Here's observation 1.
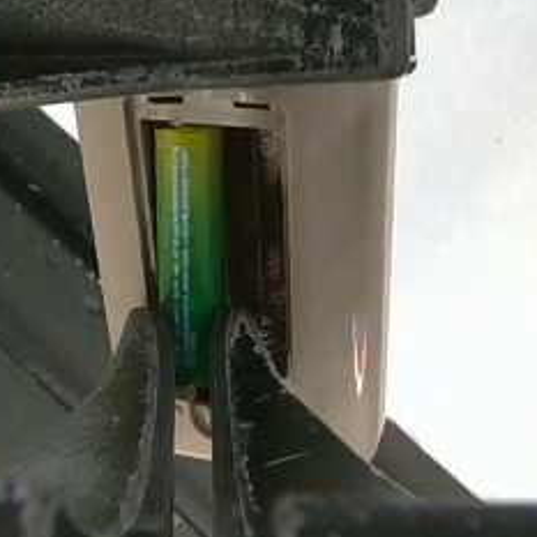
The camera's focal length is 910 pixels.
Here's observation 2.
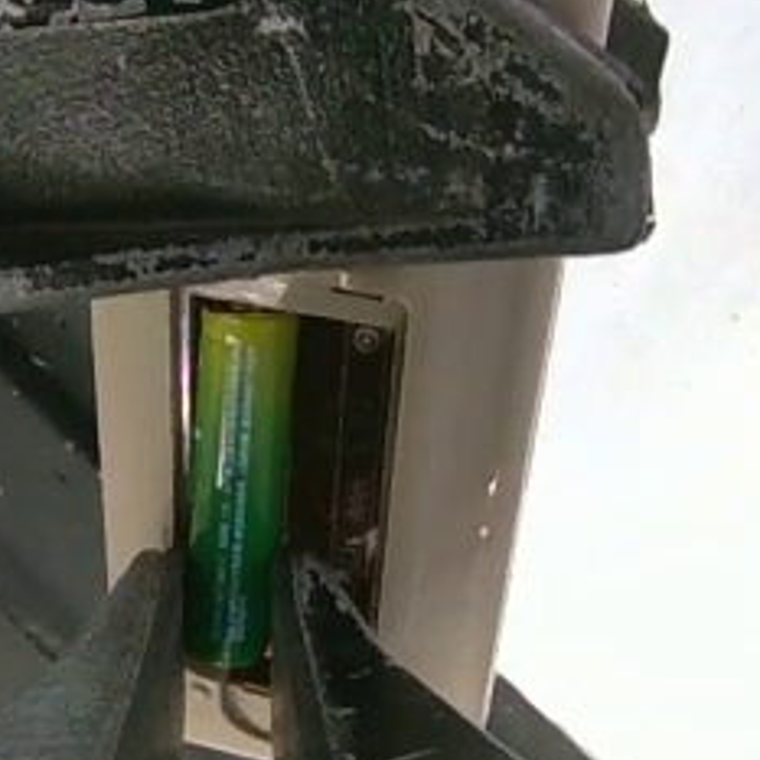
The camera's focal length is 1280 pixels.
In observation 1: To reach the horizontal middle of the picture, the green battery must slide right.
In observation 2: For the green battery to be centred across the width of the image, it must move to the right.
